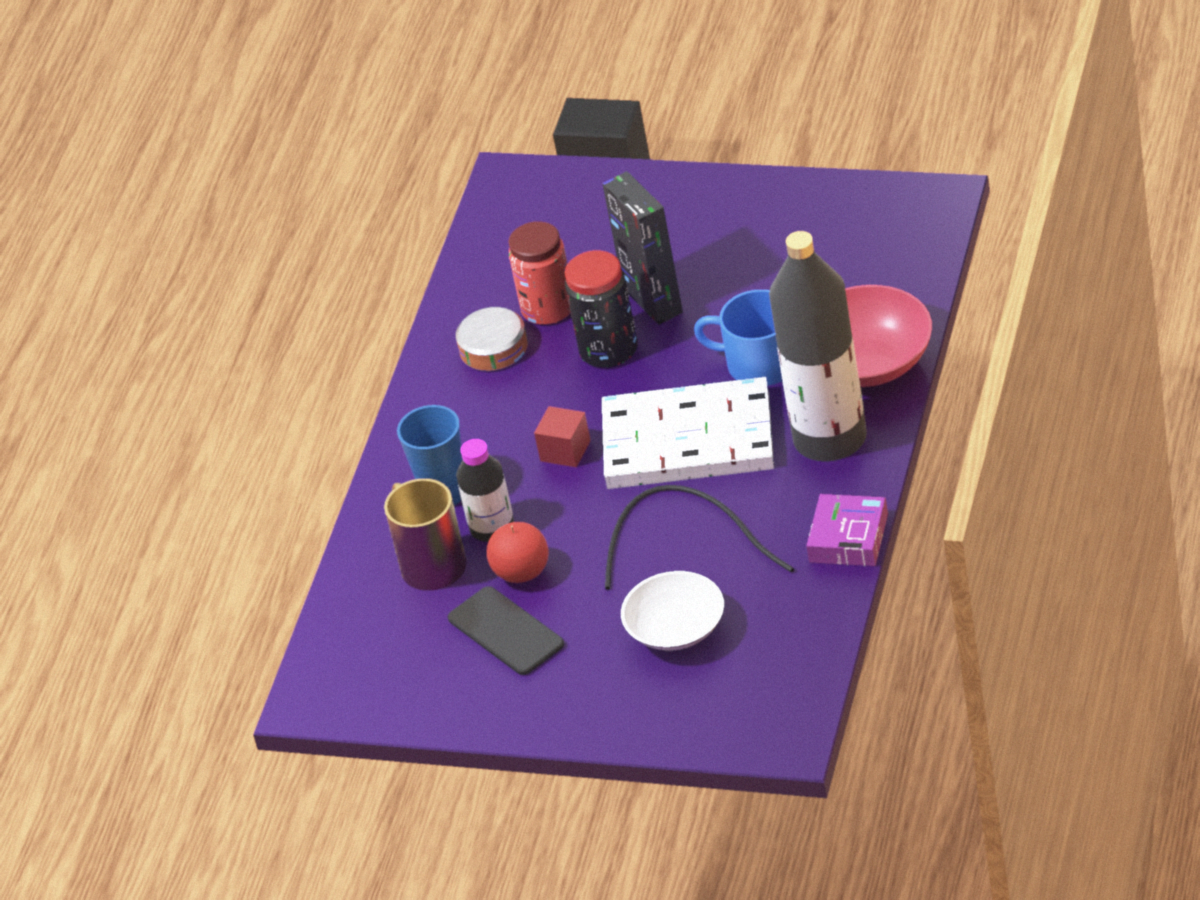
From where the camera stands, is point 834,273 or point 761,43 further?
point 761,43

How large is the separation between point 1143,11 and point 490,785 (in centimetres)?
183.8

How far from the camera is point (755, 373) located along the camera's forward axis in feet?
17.751

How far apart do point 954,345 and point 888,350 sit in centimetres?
128.7

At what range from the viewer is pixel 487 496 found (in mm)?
5251

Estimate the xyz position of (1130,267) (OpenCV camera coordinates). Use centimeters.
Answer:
(65.2, -22.4, 553.7)

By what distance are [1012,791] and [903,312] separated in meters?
0.719

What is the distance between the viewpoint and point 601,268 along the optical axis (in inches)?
213.17

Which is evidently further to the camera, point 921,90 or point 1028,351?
point 921,90

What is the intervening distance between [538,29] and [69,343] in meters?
0.976

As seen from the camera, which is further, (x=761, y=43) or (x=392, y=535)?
(x=761, y=43)

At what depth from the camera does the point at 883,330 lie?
5.452 meters

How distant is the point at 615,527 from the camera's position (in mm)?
5279

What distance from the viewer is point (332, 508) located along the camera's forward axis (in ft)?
21.821

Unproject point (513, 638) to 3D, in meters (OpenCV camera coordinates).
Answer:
(-0.099, 0.216, 5.170)

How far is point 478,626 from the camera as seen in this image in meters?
5.192

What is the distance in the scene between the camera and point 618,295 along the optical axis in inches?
213.23
